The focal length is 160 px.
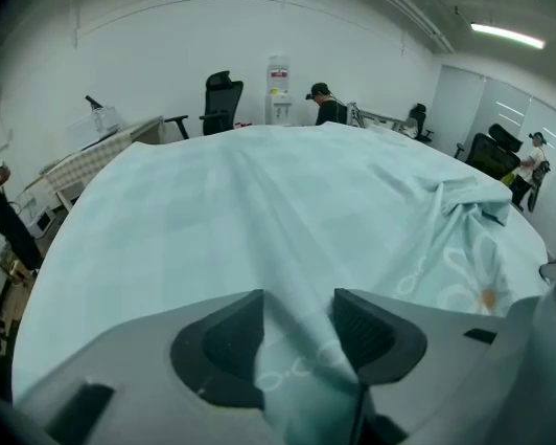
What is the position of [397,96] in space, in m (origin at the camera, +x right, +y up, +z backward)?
(2.368, 2.562, -2.087)

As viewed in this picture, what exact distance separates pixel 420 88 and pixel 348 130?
428.6 centimetres

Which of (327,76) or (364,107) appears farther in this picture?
(364,107)

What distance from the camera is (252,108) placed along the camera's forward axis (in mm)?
1750

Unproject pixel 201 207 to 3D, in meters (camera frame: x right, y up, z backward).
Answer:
(-0.096, 0.017, -0.190)

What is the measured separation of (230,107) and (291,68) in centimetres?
110.7

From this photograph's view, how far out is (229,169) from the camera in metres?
0.248

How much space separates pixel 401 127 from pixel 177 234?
404.6 centimetres

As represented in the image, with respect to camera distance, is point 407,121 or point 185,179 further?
point 407,121

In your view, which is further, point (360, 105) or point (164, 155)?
point (360, 105)

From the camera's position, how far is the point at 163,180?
0.241 meters

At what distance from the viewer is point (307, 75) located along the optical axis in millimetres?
1611

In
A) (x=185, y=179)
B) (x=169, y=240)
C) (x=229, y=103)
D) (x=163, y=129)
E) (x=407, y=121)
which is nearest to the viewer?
(x=169, y=240)

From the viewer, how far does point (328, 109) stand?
127.3 cm

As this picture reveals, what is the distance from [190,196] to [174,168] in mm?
120

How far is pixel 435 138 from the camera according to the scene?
92.49 inches

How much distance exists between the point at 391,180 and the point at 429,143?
454.5 centimetres

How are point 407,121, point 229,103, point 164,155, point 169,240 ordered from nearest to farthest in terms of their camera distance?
1. point 169,240
2. point 164,155
3. point 229,103
4. point 407,121

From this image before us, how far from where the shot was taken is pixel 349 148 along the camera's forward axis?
1.033 ft

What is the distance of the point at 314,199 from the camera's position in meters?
0.194

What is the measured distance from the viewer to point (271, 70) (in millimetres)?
1386

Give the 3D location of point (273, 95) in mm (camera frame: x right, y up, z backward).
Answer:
(-94, 1478, -1539)

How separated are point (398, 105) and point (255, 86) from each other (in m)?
2.996
